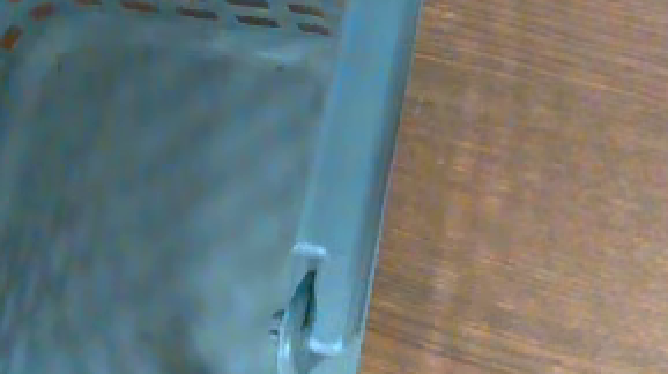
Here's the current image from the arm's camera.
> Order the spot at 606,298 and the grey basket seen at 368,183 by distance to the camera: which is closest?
the grey basket seen at 368,183
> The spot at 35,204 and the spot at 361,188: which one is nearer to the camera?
the spot at 361,188
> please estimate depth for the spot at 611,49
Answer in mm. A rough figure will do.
423 mm
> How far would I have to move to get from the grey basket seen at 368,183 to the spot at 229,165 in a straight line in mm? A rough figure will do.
279 mm
